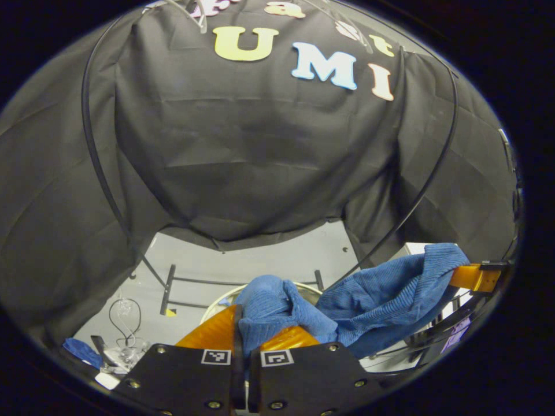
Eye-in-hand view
Seen from the camera, point (x=284, y=257) lies at a depth of 107.7 centimetres.
In camera coordinates, point (x=115, y=295) has a depth of 60.6 centimetres.
The depth at point (x=150, y=316) is 59.5 centimetres.
Of the pair point (x=205, y=221) and point (x=115, y=133), the one farther out is point (x=205, y=221).
From point (x=284, y=257) to point (x=115, y=133) it is 123.4 centimetres.
From the viewpoint of this photo, point (x=128, y=110) is 52.4 centimetres away.
